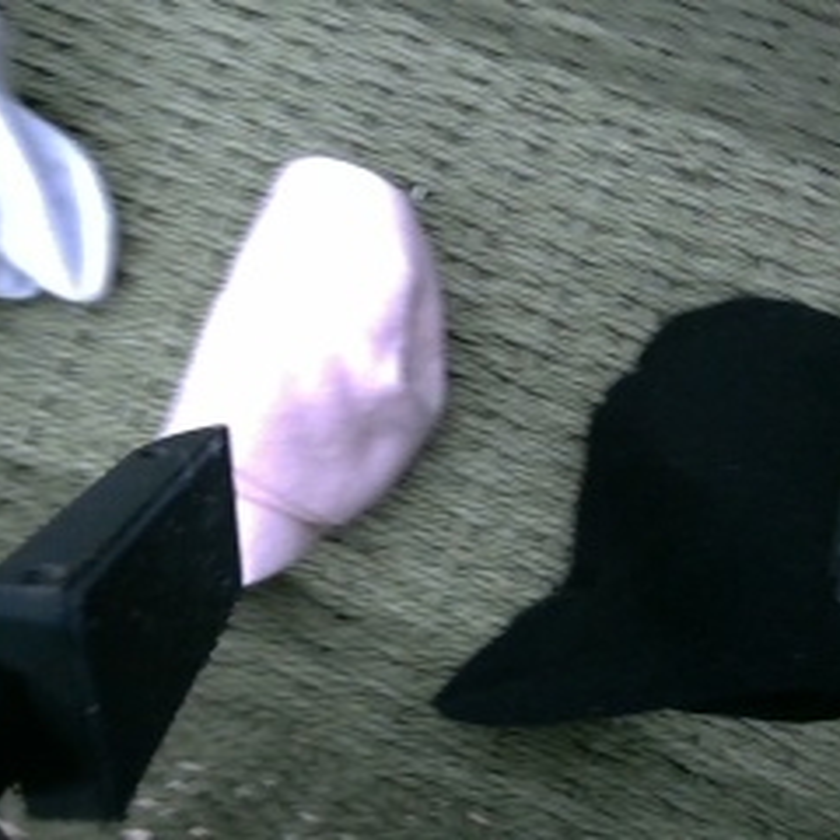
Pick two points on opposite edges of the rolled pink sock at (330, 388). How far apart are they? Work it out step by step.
Actual span ≈ 6.0 cm
Edges: (205, 327), (428, 436)
Apparent span = √((428 - 205)² + (436 - 327)²) = 248 px
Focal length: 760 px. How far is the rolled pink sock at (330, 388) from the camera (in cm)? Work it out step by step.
Depth = focal length · actual span / apparent span = 760 · 6.0 / 248 = 18.4 cm
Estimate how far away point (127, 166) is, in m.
0.229
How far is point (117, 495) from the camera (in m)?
0.078
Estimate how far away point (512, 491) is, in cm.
21.0
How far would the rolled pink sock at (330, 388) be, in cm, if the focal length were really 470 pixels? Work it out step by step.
Depth = focal length · actual span / apparent span = 470 · 6.0 / 248 = 11.4 cm
